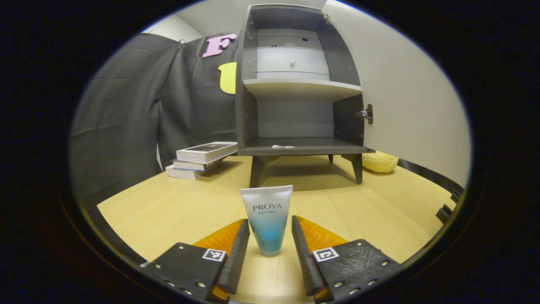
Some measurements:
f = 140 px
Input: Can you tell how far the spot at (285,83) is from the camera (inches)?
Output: 12.0
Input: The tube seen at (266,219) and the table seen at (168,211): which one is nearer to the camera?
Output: tube
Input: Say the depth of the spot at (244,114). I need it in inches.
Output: 13.8
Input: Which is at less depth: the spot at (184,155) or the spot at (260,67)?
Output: spot at (184,155)
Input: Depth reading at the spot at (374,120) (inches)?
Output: 10.3
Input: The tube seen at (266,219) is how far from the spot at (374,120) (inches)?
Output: 14.0
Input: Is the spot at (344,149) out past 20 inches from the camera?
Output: no
